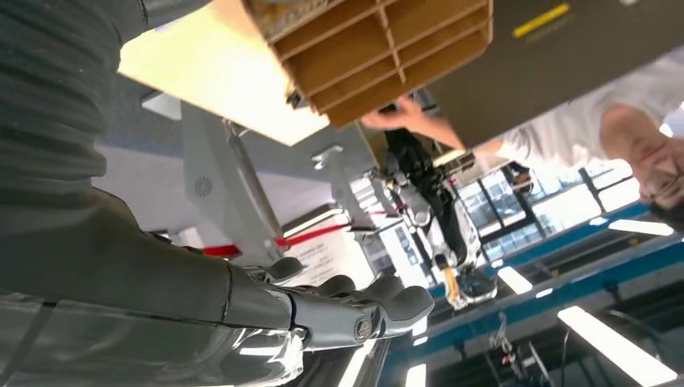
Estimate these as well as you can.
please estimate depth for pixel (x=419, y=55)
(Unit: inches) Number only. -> 14.7
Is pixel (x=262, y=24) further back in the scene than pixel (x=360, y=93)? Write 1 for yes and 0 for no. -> 0
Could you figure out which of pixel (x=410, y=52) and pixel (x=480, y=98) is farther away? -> pixel (x=480, y=98)
